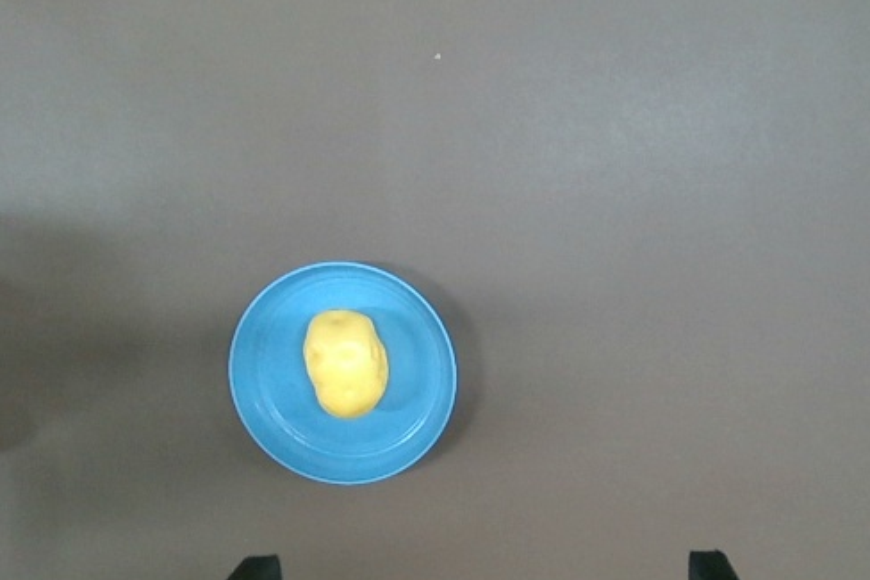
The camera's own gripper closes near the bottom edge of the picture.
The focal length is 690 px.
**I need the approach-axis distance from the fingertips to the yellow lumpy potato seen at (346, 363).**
That'd be 40.5 cm.

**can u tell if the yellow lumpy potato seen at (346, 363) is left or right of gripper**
Left, judging by the image.

